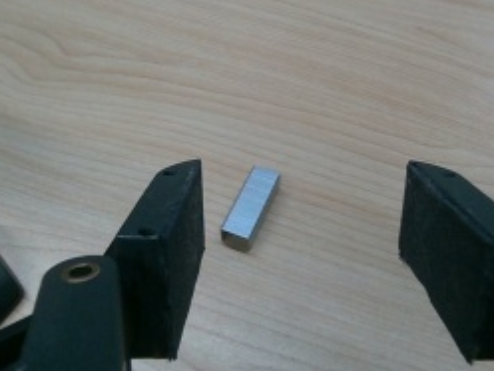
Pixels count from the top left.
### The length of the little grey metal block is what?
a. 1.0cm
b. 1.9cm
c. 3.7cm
c

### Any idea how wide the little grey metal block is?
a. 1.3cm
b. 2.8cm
a

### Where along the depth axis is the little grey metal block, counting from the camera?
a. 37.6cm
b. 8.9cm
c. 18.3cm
c

